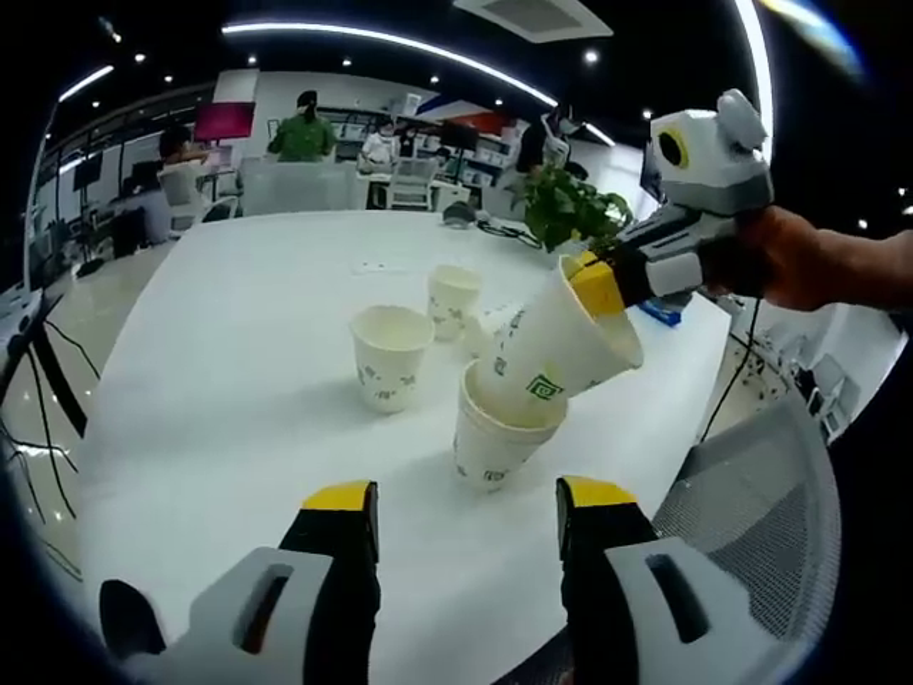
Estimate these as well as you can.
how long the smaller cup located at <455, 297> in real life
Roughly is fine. 10 cm
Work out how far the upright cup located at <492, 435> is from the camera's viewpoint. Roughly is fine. 18 cm
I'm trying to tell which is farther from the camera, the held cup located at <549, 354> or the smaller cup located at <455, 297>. The smaller cup
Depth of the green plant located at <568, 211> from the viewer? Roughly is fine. 75 cm
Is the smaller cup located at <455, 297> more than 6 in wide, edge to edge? No
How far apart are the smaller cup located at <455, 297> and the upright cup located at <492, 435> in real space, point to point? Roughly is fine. 22 cm
